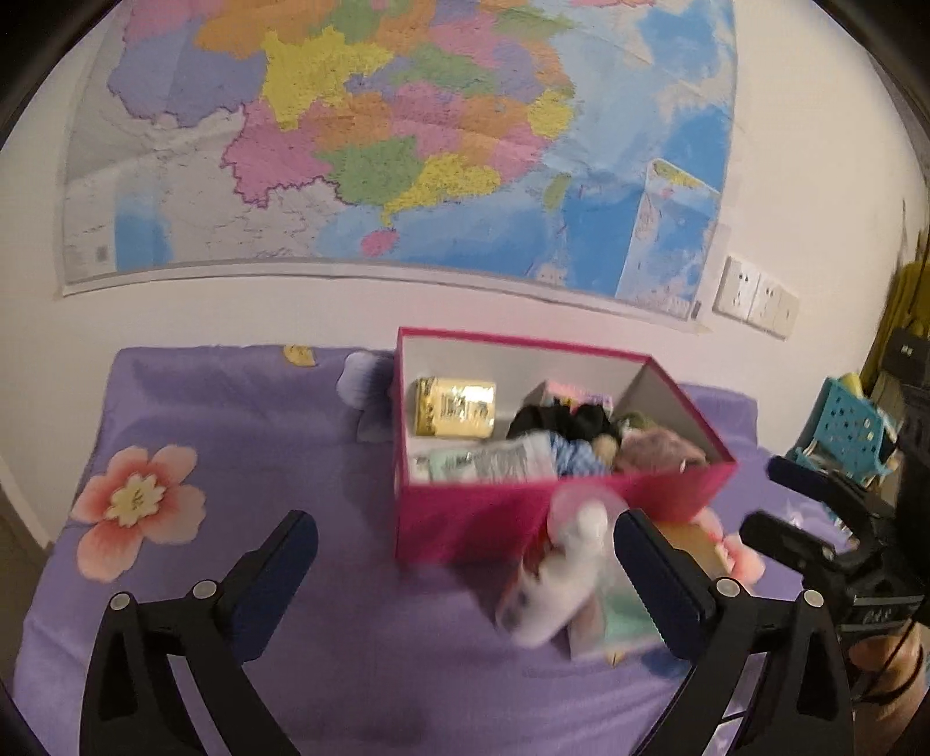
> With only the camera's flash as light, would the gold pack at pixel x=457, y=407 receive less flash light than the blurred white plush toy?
yes
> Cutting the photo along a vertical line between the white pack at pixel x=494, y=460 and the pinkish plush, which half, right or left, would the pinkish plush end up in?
right
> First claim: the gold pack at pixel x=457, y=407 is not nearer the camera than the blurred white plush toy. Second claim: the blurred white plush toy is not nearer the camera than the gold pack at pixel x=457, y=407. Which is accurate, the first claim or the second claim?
the first claim
